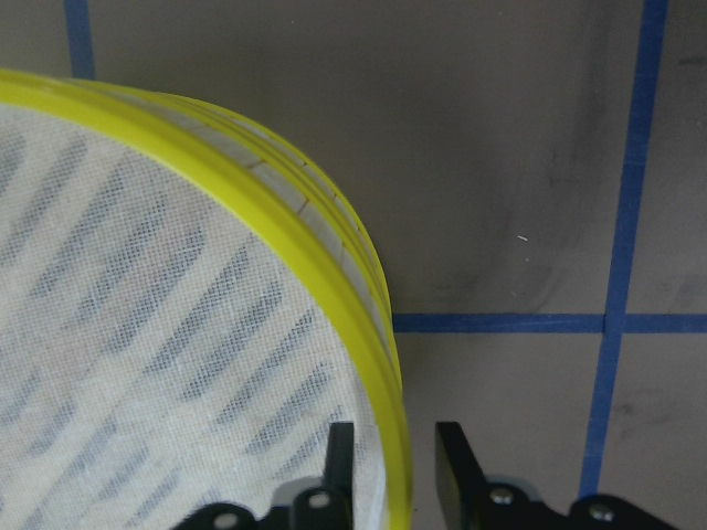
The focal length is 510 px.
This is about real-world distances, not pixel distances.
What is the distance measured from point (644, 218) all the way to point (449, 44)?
0.118 m

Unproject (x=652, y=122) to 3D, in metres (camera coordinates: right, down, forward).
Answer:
(0.127, -0.061, 0.221)

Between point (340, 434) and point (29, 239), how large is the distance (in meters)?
0.108

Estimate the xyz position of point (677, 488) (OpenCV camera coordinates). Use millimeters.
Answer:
(170, 122, 272)

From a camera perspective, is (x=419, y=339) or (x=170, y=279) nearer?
(x=170, y=279)

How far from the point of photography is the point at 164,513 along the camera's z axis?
0.176 m

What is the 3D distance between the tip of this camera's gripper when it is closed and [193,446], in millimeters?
66

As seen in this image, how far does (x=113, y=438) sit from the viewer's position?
168mm

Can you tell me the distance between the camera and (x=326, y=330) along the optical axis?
0.511ft

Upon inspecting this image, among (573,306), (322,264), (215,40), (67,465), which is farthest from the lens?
(573,306)

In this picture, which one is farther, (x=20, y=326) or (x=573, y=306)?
(x=573, y=306)

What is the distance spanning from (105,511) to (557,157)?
0.741 feet

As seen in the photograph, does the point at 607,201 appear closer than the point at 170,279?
No

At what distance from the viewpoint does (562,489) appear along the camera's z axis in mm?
272

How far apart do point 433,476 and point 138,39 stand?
0.830ft

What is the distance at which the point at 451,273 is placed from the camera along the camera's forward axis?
9.48 inches

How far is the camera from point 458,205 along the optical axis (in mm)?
232

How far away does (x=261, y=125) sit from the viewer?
0.726 ft

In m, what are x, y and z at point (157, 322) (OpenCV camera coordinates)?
(-0.062, 0.019, 0.157)

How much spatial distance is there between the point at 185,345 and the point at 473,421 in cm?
16.3

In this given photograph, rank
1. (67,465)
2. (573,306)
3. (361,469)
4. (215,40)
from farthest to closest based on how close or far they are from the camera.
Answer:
(573,306), (215,40), (67,465), (361,469)

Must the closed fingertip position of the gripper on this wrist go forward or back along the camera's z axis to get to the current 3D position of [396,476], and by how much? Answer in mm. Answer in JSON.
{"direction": "back", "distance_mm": 31}

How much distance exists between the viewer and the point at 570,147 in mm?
225

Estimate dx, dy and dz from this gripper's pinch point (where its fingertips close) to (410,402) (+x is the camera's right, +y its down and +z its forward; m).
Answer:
(0.015, 0.012, 0.100)

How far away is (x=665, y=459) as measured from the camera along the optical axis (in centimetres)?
26.7

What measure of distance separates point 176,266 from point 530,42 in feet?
0.553

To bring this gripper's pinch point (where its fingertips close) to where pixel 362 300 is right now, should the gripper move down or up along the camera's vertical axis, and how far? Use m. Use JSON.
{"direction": "up", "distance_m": 0.050}
